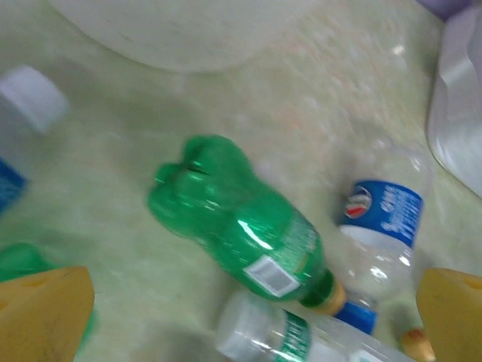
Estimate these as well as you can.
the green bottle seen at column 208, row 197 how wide 5.6 centimeters, roughly.
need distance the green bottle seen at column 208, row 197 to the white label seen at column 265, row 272 Estimated: 5.7 centimeters.
